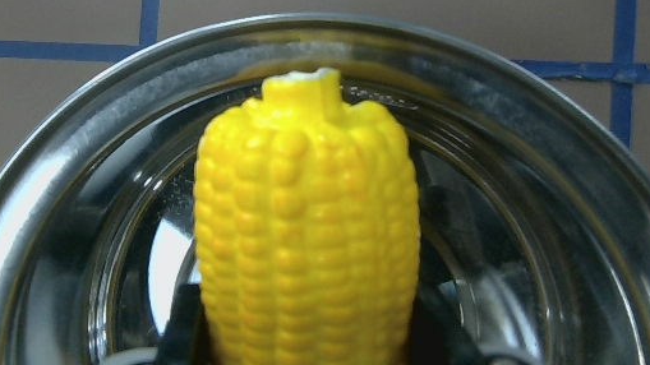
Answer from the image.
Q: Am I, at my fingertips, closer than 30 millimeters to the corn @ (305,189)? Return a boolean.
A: False
